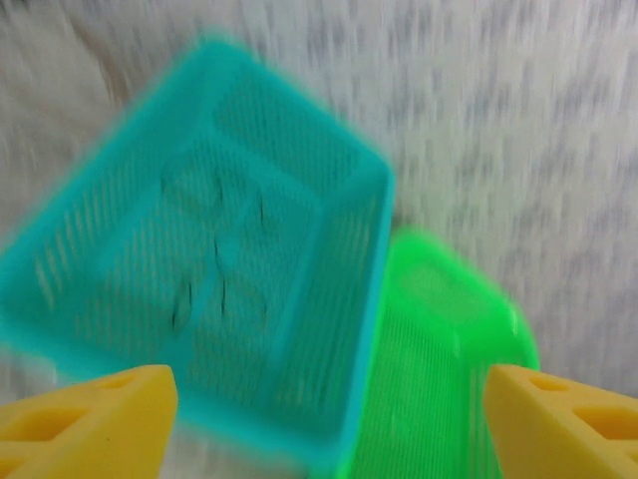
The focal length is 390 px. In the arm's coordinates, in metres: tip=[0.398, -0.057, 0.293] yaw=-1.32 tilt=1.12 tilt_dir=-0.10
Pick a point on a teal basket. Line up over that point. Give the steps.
Teal basket: at (213, 248)
Where the gripper would land: (114, 450)
Offset right in the image ≈ 0.045 m
Offset up in the image ≈ 0.189 m
Image right, in the arm's axes = (cos(yaw), sin(yaw)) = (cos(-1.32), sin(-1.32)) = (0.248, -0.969)
Image up, in the arm's axes = (-sin(yaw), cos(yaw)) = (0.969, 0.248)
Move = offset right * image right + offset up * image up = 0.045 * (0.248, -0.969) + 0.189 * (0.969, 0.248) = (0.194, 0.003) m
Goal = tip + move = (0.398, -0.057) + (0.194, 0.003) = (0.592, -0.054) m
Distance to move = sqrt(0.194^2 + 0.003^2) = 0.194 m
Lined up to begin with (within 0.02 m)? 0.194 >= 0.02, so no
